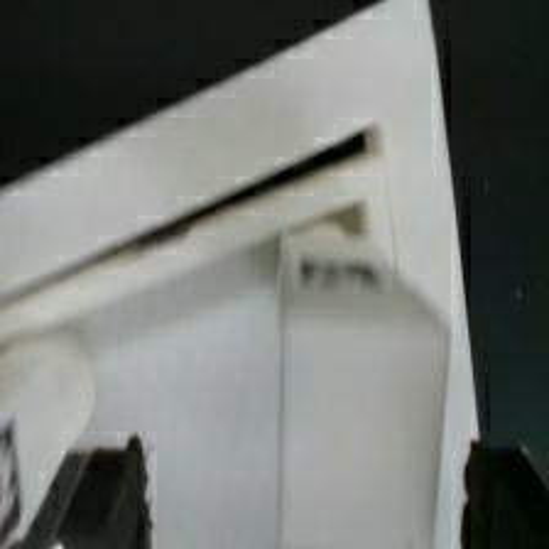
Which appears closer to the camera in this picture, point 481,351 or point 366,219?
point 366,219

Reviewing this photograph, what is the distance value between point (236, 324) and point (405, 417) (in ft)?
0.321

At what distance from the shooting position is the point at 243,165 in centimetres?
13.8

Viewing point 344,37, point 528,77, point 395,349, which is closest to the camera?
point 395,349

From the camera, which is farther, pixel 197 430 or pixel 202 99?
pixel 197 430

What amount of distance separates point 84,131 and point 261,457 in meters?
0.111

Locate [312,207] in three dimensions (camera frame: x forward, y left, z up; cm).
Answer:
(14.1, -1.2, 1.3)

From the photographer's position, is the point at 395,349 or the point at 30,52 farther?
the point at 30,52

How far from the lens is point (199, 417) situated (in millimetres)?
177

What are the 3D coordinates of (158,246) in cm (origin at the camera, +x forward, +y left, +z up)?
(14.7, 4.6, 0.5)

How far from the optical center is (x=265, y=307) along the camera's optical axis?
0.171 metres

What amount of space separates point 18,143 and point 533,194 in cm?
21.9

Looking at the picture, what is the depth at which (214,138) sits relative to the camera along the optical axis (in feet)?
0.448

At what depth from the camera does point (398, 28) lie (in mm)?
132

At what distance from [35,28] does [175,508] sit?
13.2 centimetres

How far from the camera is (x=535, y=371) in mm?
175

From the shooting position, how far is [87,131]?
0.538 feet

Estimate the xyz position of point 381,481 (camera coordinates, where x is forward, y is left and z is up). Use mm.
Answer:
(87, -23, -27)

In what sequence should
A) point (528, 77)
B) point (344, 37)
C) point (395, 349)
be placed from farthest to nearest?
point (528, 77) > point (344, 37) > point (395, 349)

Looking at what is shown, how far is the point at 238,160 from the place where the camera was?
0.137 metres

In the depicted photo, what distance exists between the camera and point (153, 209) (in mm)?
141

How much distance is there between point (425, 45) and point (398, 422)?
8.1 cm
